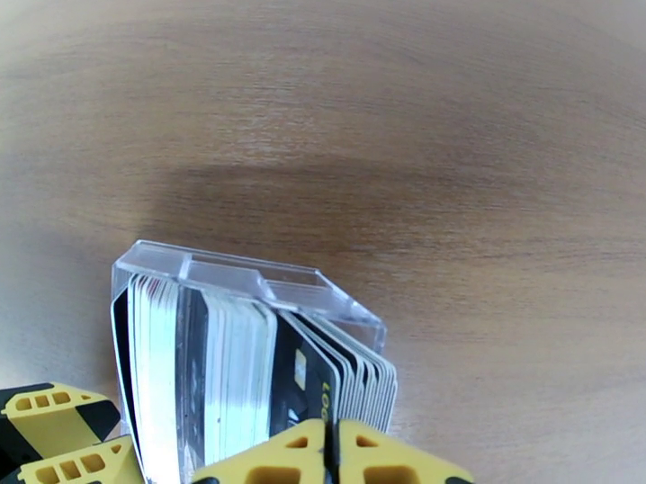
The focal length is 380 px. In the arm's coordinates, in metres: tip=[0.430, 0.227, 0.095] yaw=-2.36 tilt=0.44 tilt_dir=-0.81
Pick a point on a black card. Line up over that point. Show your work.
Black card: pixel (308, 387)
Spot straight below the gripper: (353, 417)
Error right in the image ≈ -0.012 m
Error up in the image ≈ 0.006 m
Image right, in the arm's axes = (cos(yaw), sin(yaw)) = (cos(-2.36), sin(-2.36)) = (-0.710, -0.704)
Image up, in the arm's axes = (-sin(yaw), cos(yaw)) = (0.704, -0.710)
Move = error right × image right + error up × image up = -0.012 × (-0.710, -0.704) + 0.006 × (0.704, -0.710) = (0.013, 0.004) m
Target = tip + move = (0.430, 0.227) + (0.013, 0.004) = (0.443, 0.231) m
Length of the move = √(0.013² + 0.004²) = 0.014 m
Lined up before the move (within 0.02 m)? 0.014 < 0.02, so yes
